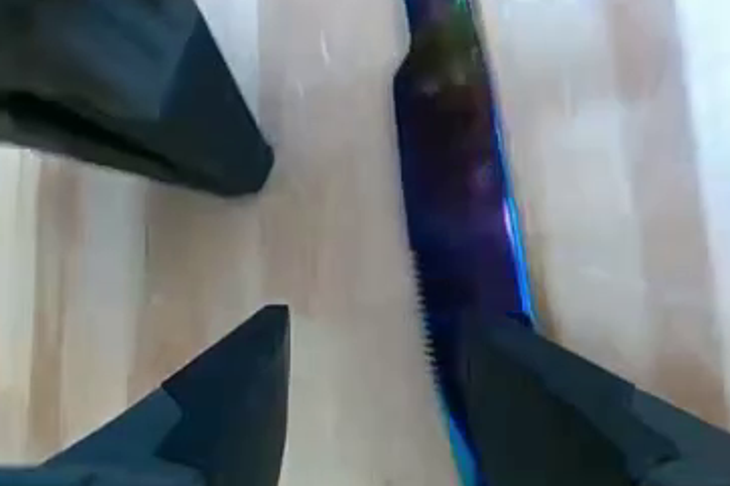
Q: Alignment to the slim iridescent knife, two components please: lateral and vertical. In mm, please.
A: 14 mm right, then 17 mm up
